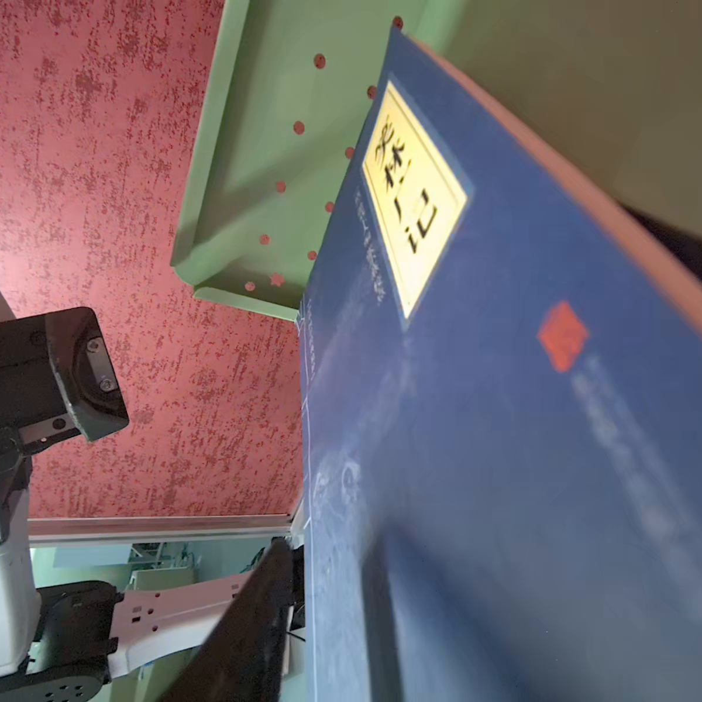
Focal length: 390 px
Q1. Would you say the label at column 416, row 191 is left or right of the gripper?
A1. Right

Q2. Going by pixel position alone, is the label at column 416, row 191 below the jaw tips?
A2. No

